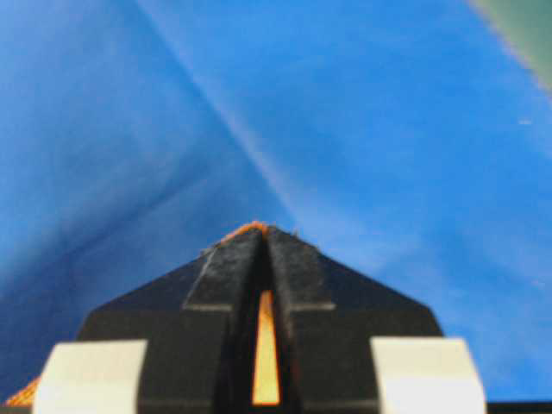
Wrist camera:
Tell me the distance from the viewpoint to the point at (85,282).
approx. 29.9 centimetres
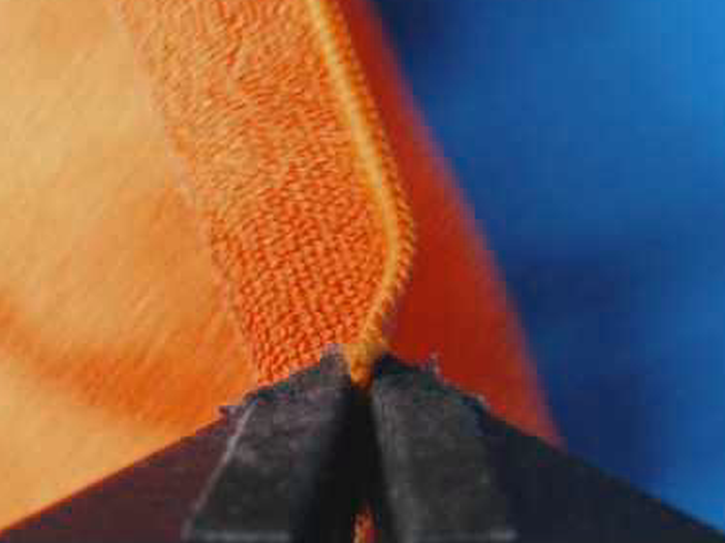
Tell me the distance from the viewpoint to the point at (146,169).
approx. 29.9 centimetres
